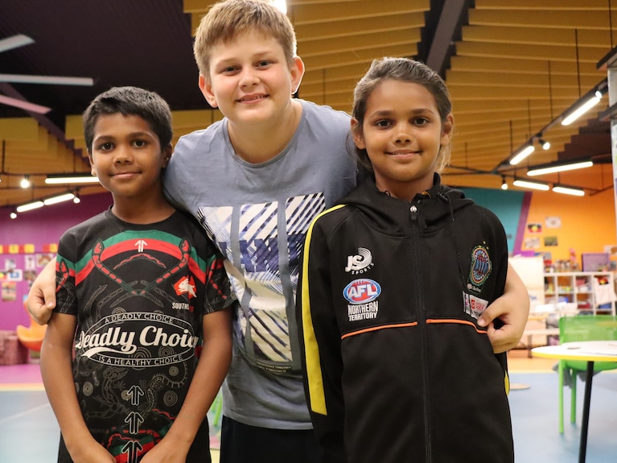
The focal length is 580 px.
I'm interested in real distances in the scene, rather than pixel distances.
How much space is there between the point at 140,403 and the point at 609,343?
3.21m

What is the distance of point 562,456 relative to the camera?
13.9 ft

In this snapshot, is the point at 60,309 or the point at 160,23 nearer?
the point at 60,309

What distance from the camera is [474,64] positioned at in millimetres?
6820

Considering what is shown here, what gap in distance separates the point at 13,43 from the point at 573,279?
40.0 feet

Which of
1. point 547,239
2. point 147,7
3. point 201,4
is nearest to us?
point 201,4

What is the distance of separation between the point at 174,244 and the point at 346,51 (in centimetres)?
533

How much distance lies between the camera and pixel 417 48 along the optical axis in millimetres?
6926

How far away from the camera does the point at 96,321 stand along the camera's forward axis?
1344 millimetres

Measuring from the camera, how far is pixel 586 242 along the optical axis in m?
13.8

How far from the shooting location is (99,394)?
131cm

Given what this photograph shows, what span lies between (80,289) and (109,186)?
10.3 inches

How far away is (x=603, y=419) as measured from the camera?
5557 millimetres

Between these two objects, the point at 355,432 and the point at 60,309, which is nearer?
the point at 355,432

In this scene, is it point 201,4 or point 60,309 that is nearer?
point 60,309

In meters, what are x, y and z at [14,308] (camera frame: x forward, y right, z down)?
(13.55, -6.86, 1.80)

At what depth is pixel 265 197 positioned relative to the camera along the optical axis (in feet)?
4.69

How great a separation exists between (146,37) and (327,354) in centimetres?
690

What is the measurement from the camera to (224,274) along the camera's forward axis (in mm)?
1468

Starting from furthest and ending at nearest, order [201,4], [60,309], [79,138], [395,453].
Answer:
1. [79,138]
2. [201,4]
3. [60,309]
4. [395,453]

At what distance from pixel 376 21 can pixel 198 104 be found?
449 centimetres

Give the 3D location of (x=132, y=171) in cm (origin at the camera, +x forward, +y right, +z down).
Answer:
(143, -43, -15)

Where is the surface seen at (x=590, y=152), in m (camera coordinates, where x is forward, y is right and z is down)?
(12.93, 6.21, -1.73)
